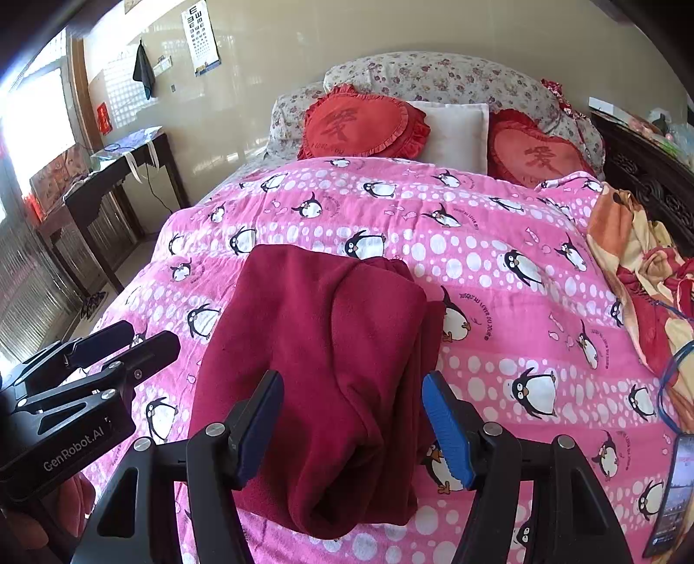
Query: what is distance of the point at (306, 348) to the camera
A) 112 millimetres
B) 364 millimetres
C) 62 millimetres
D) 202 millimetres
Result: D)
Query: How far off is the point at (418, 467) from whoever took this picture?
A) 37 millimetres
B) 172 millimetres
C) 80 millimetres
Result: B)
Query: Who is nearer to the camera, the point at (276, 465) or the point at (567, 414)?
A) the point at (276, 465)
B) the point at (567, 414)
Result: A)
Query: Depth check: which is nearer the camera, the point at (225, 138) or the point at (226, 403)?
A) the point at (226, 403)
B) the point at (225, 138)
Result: A)
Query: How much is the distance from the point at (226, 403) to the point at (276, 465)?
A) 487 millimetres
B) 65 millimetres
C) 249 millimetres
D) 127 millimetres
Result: B)
